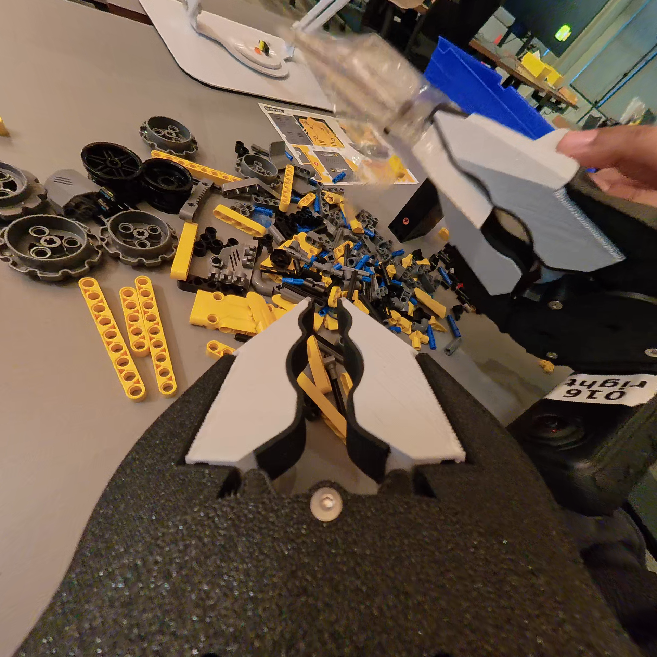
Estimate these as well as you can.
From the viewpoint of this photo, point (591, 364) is 6 in away.
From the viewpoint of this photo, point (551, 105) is 139 in away.
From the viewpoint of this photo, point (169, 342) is 6 in away.
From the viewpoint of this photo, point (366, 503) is 2 in away.
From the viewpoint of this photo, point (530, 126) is 21 in away.
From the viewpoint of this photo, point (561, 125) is 62 in away.
